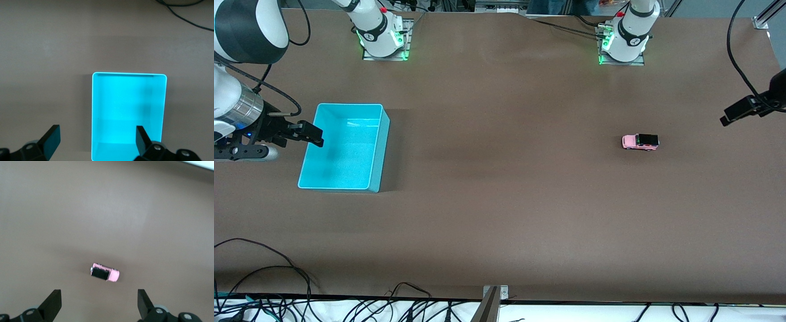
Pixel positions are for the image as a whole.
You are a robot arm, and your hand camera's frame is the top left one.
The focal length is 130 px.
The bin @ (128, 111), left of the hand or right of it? right
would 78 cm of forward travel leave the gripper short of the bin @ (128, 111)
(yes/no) no
